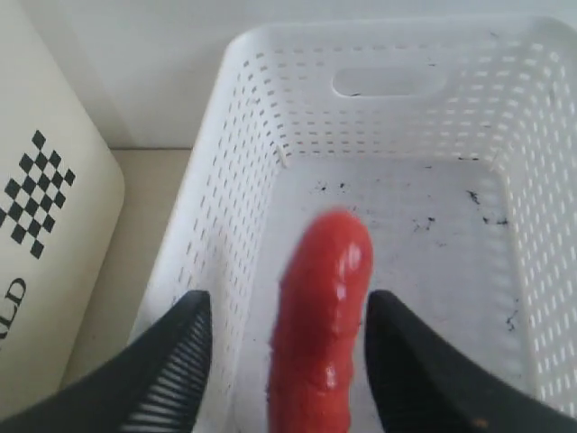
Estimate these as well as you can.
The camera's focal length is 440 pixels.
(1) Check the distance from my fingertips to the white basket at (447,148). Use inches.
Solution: I estimate 6.4 inches.
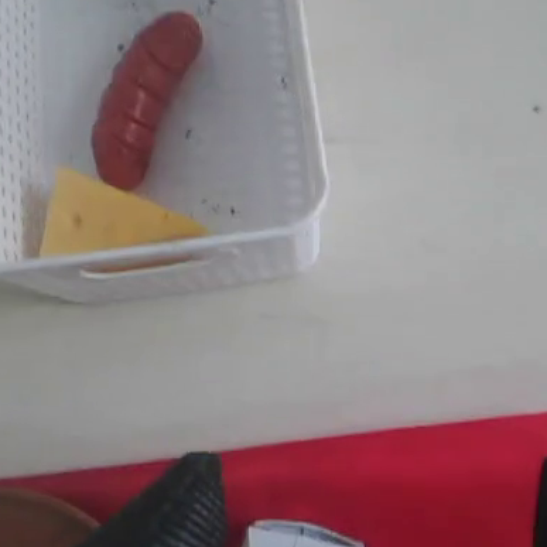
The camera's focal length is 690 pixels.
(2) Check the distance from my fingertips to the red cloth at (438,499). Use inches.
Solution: I estimate 7.4 inches.
